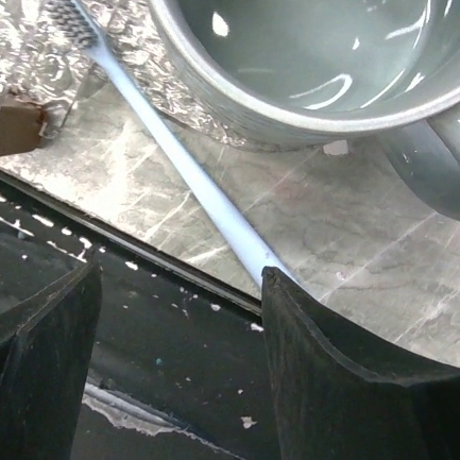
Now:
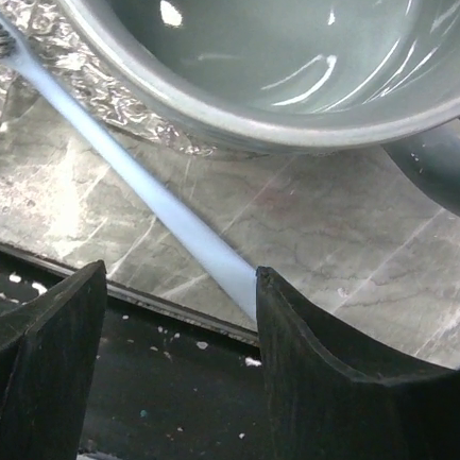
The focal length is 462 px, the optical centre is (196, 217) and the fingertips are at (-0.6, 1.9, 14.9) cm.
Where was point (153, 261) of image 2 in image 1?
[183, 231]
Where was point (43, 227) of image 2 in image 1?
[95, 191]
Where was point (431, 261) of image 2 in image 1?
[419, 258]
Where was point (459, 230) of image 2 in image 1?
[446, 233]
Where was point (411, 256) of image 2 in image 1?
[402, 251]
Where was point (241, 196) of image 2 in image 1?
[263, 183]
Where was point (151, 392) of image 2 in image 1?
[167, 343]
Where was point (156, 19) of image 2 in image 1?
[208, 29]
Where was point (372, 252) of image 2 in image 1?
[369, 243]
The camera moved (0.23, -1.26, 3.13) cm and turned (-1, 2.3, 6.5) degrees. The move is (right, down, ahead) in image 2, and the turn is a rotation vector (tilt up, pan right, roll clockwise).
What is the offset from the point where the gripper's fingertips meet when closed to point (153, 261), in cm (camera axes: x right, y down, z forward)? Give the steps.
In image 1: (183, 231)
Lens distortion: small
With the camera's turn undone = (183, 231) rotated by (1, -2.3, -6.5) degrees = (166, 225)
Disparity in y = 225 - 261 = -36 px
Pixels from centre = 225 - 217 = 8 px
Depth = (focal length · move down - pixels from centre · move ahead) / disparity = (462 · (-1.26) - 8 · 3.13) / (-36) = (-582.12 - 25.04) / (-36) = -607.16 / (-36) = 16.9 cm
Right of the camera = (x - centre x) · depth / focal length = (153 - 196) · 16.9 / 462 = -1.6 cm
Down from the camera = (y - centre y) · depth / focal length = (261 - 217) · 16.9 / 462 = 1.6 cm
From the fingertips = (right, down, depth) - fingertips = (-1.6, 1.6, 16.9) - (-0.6, 1.9, 14.9) = (-1.0, -0.3, 2.0) cm
Would closing now pinch that exact spot? maybe
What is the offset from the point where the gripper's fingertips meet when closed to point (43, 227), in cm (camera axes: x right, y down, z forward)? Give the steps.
In image 1: (95, 191)
Lens distortion: small
With the camera's turn undone = (95, 191) rotated by (1, -2.3, -6.5) degrees = (73, 195)
Disparity in y = 195 - 227 = -32 px
Pixels from centre = 195 - 217 = -22 px
Depth = (focal length · move down - pixels from centre · move ahead) / disparity = (462 · (-1.26) - (-22) · 3.13) / (-32) = (-582.12 - (-68.86)) / (-32) = -513.26 / (-32) = 16.0 cm
Right of the camera = (x - centre x) · depth / focal length = (43 - 196) · 16.0 / 462 = -5.3 cm
Down from the camera = (y - centre y) · depth / focal length = (227 - 217) · 16.0 / 462 = 0.3 cm
From the fingertips = (right, down, depth) - fingertips = (-5.3, 0.3, 16.0) - (-0.6, 1.9, 14.9) = (-4.7, -1.6, 1.1) cm
Would closing now pinch that exact spot? no
